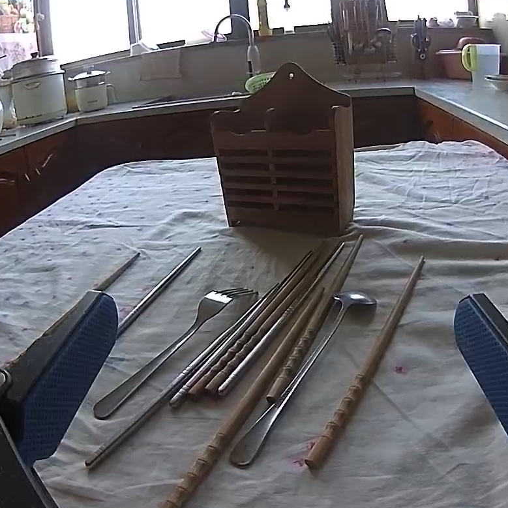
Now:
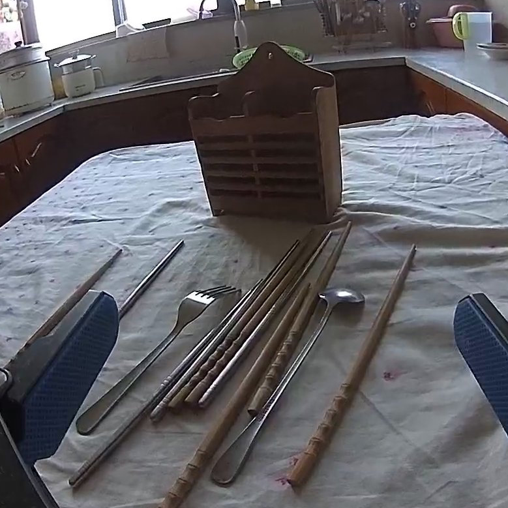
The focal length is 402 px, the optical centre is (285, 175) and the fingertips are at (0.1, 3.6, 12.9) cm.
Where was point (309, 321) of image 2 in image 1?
[325, 320]
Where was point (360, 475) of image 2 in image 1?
[374, 457]
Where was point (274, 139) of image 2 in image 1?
[293, 154]
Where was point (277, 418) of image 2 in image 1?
[294, 406]
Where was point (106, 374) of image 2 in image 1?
[125, 364]
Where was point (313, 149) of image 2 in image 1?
[330, 165]
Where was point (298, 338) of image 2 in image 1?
[314, 334]
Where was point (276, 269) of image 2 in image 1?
[290, 275]
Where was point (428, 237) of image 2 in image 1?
[435, 250]
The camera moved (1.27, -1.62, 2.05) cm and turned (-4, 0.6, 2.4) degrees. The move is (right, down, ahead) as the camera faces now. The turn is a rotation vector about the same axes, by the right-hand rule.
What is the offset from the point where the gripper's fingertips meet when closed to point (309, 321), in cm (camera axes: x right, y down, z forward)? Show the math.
In image 1: (325, 320)
Lens distortion: small
Corrected for the turn = (325, 320) rotated by (4, -0.6, -2.4) degrees = (325, 287)
Shift in y = 287 - 321 = -34 px
Pixels from centre = 287 - 175 = 112 px
Depth = (focal length * move down - pixels from centre * move ahead) / shift = (402 * (-1.62) - 112 * 2.05) / (-34) = (-651.24 - 229.6) / (-34) = -880.84 / (-34) = 25.9 cm
Right of the camera: about 1.7 cm
Down from the camera: about 9.8 cm
Offset = (right, down, depth) - fingertips = (1.7, 9.8, 25.9) - (0.1, 3.6, 12.9) = (1.6, 6.2, 13.0) cm
If I closed now, would that point be between the fingertips? no
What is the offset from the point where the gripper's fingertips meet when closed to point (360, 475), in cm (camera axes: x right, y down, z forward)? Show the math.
In image 1: (374, 457)
Lens distortion: too large to triangulate
Depth by eye: about 15.2 cm
Right of the camera: about 3.6 cm
Down from the camera: about 14.5 cm
Offset = (right, down, depth) - fingertips = (3.6, 14.5, 15.2) - (0.1, 3.6, 12.9) = (3.5, 10.9, 2.3) cm
If I closed now, would that point be between the fingertips? no
